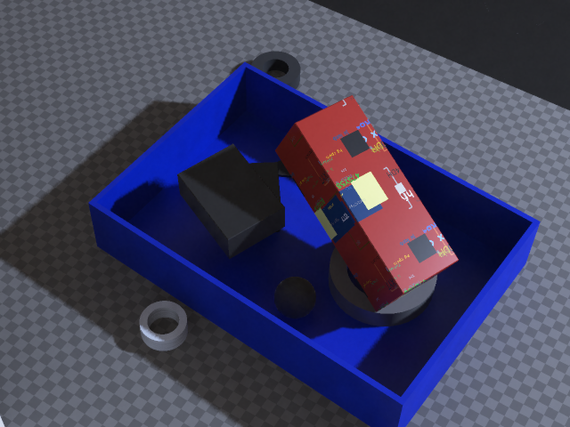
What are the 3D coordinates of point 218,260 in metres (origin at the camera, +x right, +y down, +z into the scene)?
(-0.071, 0.050, 1.118)

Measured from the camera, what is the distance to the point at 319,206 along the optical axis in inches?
41.37

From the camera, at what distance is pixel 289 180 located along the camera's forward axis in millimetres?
1189

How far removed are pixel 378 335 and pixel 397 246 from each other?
0.112 metres

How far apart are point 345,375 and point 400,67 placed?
1.587 ft

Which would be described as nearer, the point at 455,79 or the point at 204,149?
the point at 204,149

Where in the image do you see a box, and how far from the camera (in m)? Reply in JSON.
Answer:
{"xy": [364, 202], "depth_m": 1.008}

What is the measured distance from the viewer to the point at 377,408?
97.2 centimetres

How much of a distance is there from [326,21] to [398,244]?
17.85 inches

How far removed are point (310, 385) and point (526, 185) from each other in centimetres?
36.1

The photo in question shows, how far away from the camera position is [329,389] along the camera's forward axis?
1.008 meters

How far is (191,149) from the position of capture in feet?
3.892

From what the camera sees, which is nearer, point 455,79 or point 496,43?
point 455,79

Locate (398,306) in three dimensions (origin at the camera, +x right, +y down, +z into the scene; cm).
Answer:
(11.4, 9.4, 105.8)

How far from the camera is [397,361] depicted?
1047 millimetres

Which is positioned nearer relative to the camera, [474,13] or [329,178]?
[329,178]

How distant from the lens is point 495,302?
1085mm

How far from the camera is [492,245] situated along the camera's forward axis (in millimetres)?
1132
